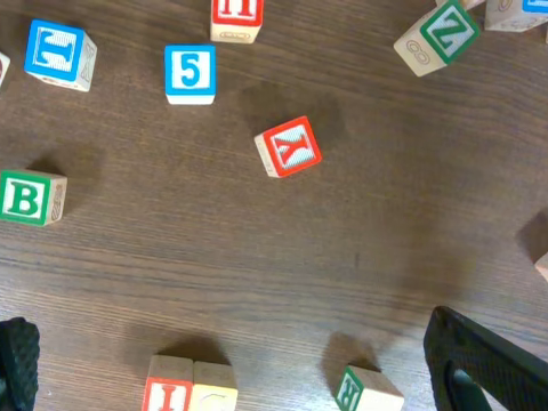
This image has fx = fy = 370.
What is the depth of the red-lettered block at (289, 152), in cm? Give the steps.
Physical span ≈ 3.1 cm
Edge pixels: (279, 124), (297, 171)
Span in the image = √((297 - 279)² + (171 - 124)²) = 50 px
Depth = focal length × physical span / span in the image = 370 × 3.1 / 50 = 22.9 cm
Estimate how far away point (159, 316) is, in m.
0.265
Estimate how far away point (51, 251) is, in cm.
25.5
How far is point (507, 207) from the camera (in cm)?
27.4
